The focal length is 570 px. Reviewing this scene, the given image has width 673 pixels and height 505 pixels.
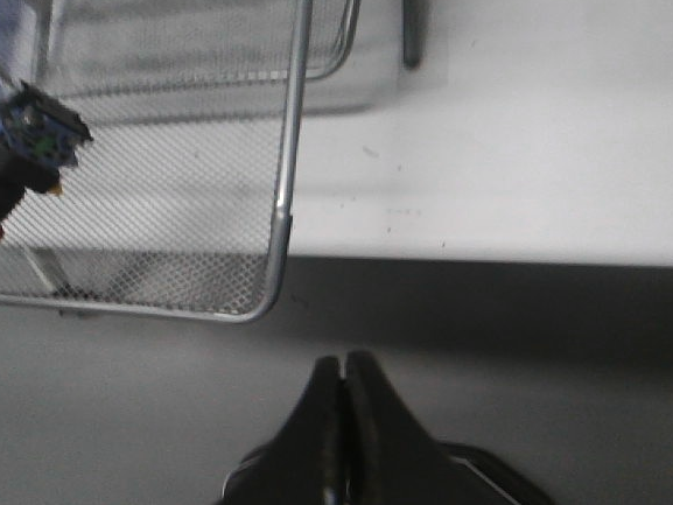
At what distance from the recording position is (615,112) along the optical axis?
0.980 feet

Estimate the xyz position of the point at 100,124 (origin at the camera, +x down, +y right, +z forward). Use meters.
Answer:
(-0.091, -0.166, 0.408)

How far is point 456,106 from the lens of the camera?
327mm

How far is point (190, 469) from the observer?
104.5 cm

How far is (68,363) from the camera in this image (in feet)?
3.797

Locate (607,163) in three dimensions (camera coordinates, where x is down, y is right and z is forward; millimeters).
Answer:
(-45, 139, 295)

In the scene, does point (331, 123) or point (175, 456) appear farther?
point (175, 456)

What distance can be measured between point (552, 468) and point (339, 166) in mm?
749

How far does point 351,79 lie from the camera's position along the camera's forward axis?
352 millimetres

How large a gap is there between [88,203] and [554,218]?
0.302 metres

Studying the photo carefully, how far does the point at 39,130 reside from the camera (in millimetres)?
252

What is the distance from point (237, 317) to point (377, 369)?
0.137 meters

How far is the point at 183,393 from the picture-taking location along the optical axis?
1.063 m

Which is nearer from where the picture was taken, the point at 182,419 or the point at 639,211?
the point at 639,211

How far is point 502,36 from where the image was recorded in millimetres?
327

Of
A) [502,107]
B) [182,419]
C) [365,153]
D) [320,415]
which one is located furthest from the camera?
[182,419]

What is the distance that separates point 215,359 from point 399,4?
0.825m

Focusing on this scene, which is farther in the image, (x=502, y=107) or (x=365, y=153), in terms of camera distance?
(x=365, y=153)

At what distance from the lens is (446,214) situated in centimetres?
31.7

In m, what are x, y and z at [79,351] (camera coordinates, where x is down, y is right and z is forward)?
(0.195, -0.507, 1.150)

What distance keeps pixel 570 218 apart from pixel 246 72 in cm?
19.4

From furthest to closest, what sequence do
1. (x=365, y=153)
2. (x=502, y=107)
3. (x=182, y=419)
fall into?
(x=182, y=419)
(x=365, y=153)
(x=502, y=107)

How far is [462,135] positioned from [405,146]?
0.107 feet
